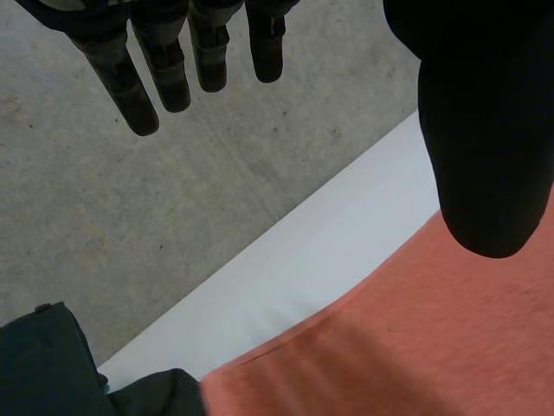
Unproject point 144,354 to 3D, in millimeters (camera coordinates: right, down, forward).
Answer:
(-198, 215, 504)

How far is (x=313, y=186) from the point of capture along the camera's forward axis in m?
0.714

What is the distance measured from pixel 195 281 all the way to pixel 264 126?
0.325 metres

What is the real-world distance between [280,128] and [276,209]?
0.530ft

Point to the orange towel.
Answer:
(415, 338)

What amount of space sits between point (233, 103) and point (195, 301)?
0.366m

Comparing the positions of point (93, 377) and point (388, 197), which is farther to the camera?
point (388, 197)

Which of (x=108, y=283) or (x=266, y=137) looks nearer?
(x=108, y=283)

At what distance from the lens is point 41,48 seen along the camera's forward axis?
52.5cm

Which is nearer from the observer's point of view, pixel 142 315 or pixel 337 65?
pixel 142 315

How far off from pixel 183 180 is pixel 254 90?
0.728 feet

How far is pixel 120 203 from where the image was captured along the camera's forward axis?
0.578m

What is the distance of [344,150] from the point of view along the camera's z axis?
73.8 centimetres

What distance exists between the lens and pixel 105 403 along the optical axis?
8.73 inches

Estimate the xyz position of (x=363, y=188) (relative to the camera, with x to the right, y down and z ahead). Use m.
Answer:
(0.138, -0.036, 0.553)

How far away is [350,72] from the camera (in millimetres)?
734

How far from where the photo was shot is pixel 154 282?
1.985 feet

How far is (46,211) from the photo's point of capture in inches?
21.19
